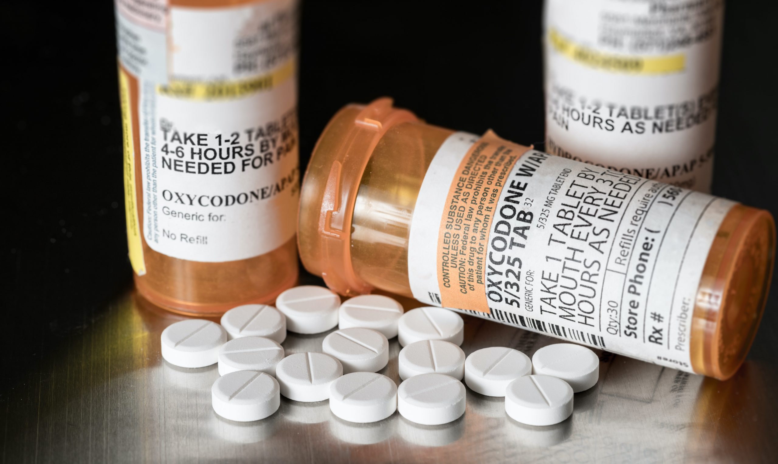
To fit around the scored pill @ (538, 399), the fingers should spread 10 mm.
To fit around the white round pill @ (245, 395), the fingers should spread 10 mm.
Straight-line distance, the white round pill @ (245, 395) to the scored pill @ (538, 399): 45 mm.
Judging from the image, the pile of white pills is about 70 mm long.
